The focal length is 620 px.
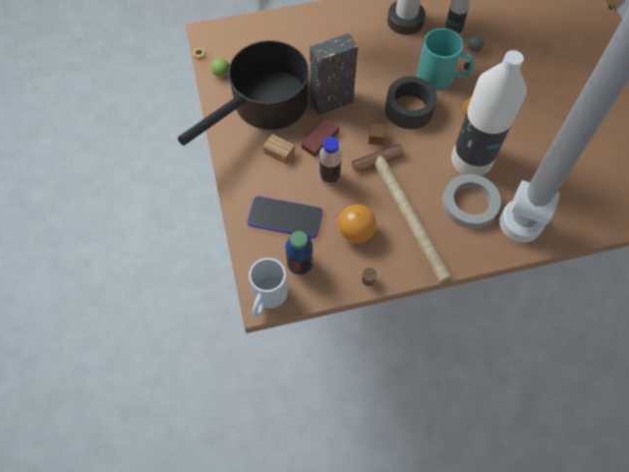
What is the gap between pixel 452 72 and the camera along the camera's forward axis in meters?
1.356

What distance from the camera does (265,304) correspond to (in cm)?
115.4

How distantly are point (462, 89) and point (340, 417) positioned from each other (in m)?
1.080

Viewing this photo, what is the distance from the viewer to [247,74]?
1.395m

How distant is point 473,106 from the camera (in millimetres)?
1140

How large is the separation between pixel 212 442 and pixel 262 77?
3.711 ft

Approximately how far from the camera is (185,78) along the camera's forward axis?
2.531 metres

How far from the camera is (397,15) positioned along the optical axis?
1.450 meters

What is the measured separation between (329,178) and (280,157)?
0.119 meters

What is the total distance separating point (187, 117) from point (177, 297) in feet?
2.472

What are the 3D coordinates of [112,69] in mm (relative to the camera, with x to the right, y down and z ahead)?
(-831, -686, 2552)

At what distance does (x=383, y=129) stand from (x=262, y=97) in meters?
0.284

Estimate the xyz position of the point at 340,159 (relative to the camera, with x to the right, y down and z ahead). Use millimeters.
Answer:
(51, -150, 1217)

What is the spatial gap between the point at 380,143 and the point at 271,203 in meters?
0.271

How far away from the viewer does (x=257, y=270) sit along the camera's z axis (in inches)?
45.05

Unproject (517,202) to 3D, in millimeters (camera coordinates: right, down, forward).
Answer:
(376, -63, 1143)

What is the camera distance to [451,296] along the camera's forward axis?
2.115m

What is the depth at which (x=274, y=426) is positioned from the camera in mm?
1929
